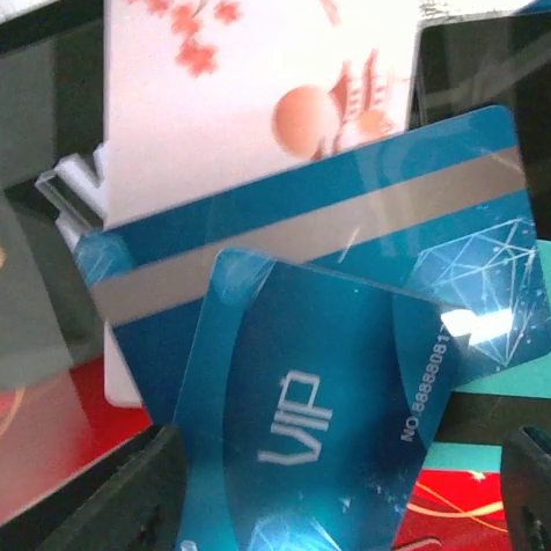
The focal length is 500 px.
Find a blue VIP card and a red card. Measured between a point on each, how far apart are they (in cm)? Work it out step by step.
Blue VIP card: pixel (328, 353), depth ≈ 10.1 cm
Red card: pixel (454, 516), depth ≈ 11.8 cm
Offset across the image ≈ 5.1 cm
Depth offset = 11.8 - 10.1 = 1.7 cm
Distance = √(offset across the image² + depth offset²) = √(5.1² + 1.7²) = 5.4 cm
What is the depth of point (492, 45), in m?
0.095
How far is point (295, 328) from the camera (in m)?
0.099
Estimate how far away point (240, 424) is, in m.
0.102
